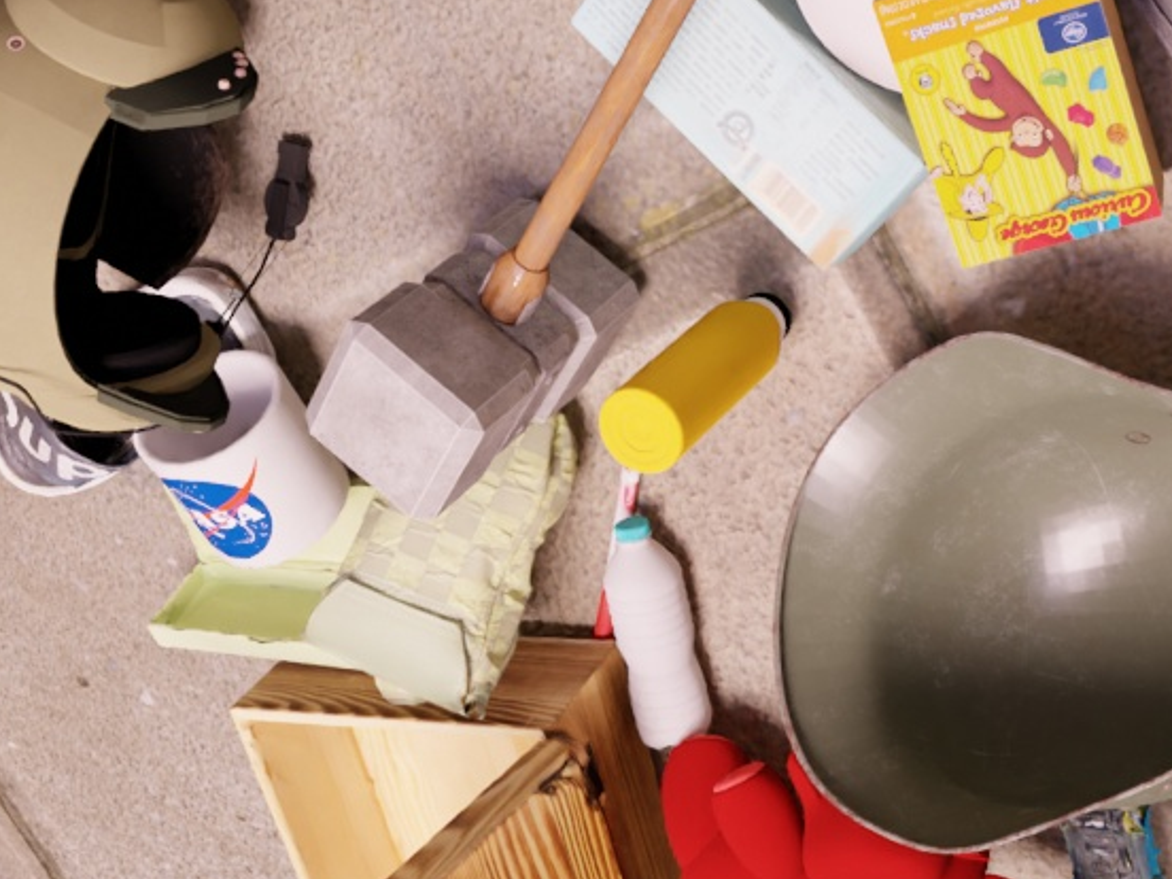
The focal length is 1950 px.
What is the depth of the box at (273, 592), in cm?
119.0
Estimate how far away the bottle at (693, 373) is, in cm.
93.6
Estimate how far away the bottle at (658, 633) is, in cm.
109.3
